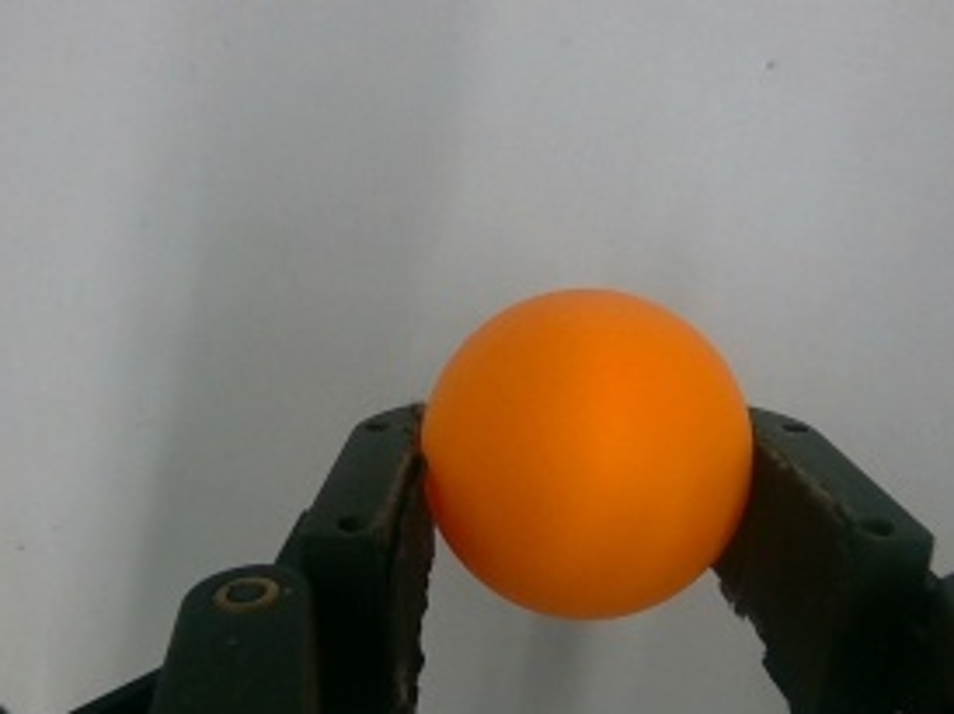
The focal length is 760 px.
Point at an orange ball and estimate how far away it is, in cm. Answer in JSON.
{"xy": [586, 433], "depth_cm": 7.2}
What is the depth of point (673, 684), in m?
0.159
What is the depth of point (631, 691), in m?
0.160
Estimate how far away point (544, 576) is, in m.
0.075
